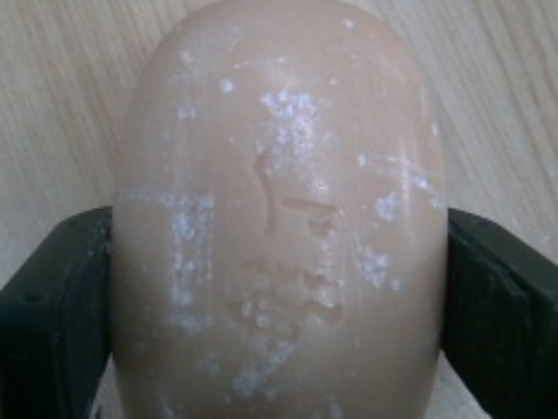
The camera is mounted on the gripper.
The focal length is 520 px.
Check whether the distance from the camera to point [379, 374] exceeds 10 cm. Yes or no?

No

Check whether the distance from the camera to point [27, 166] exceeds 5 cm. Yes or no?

Yes

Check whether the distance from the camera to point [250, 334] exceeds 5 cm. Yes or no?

Yes

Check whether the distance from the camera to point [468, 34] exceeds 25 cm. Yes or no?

No

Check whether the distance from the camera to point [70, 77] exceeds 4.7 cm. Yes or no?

Yes

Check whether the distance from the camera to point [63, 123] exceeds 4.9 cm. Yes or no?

Yes

